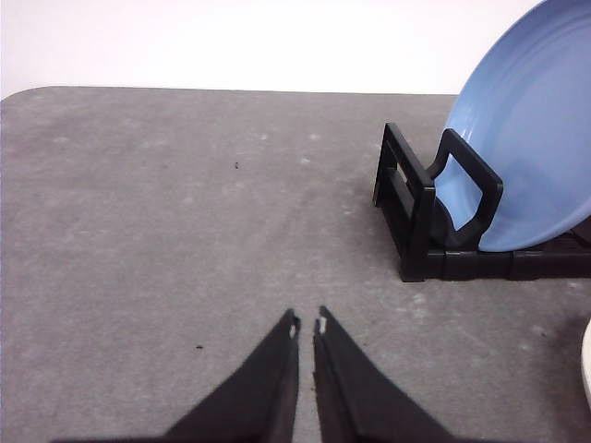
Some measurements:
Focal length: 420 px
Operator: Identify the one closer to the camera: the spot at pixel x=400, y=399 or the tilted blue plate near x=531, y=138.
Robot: The spot at pixel x=400, y=399
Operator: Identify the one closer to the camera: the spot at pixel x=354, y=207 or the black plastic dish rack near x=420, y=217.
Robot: The black plastic dish rack near x=420, y=217
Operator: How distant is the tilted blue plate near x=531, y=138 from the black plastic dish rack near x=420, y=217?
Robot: 13.0 centimetres
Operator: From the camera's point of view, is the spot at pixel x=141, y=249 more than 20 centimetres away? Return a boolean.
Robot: True
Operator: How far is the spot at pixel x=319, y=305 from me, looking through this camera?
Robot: 28.8 centimetres
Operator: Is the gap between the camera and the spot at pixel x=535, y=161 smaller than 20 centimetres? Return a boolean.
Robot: False
